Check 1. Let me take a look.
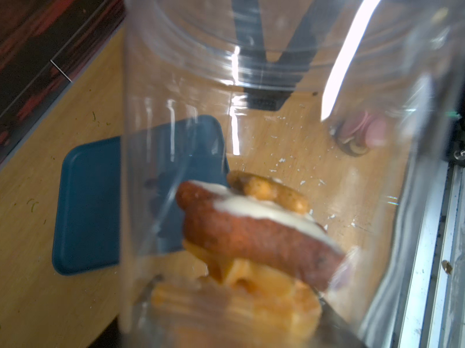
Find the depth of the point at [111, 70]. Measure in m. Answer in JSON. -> {"result_m": 0.450}
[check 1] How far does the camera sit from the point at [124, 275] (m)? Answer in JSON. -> {"result_m": 0.259}
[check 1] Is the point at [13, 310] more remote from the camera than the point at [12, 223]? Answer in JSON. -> {"result": false}
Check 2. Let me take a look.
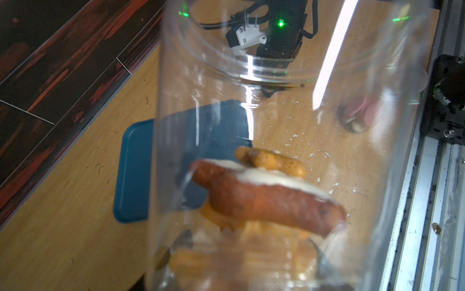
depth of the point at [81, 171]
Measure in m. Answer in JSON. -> {"result_m": 0.401}
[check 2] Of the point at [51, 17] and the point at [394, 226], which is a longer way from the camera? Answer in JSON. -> {"result": "point at [51, 17]"}
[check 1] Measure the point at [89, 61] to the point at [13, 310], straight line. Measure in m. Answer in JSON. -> {"result_m": 0.510}
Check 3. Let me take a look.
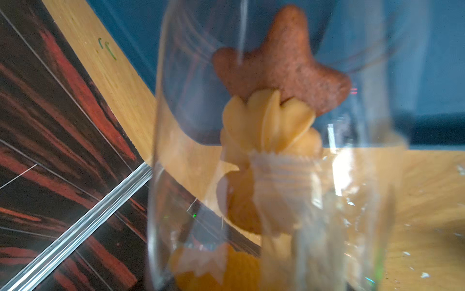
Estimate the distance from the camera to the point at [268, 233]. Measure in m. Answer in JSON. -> {"result_m": 0.070}
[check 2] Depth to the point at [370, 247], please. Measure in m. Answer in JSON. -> {"result_m": 0.260}
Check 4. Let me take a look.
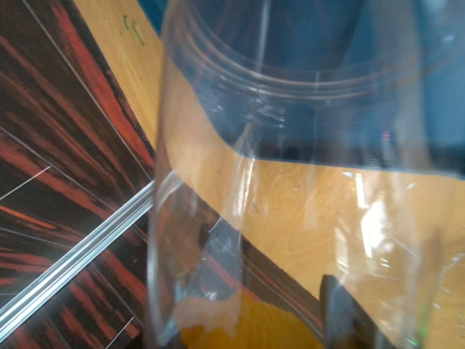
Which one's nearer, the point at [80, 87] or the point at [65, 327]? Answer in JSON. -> {"result": "point at [80, 87]"}
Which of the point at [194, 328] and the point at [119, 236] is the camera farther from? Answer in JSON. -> {"result": "point at [119, 236]"}
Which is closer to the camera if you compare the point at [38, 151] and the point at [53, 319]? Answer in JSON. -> {"result": "point at [38, 151]"}
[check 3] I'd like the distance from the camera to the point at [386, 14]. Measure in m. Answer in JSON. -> {"result_m": 0.062}
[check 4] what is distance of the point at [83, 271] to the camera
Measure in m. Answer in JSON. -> {"result_m": 0.530}
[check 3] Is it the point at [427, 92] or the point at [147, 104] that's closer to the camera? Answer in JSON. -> {"result": "point at [427, 92]"}
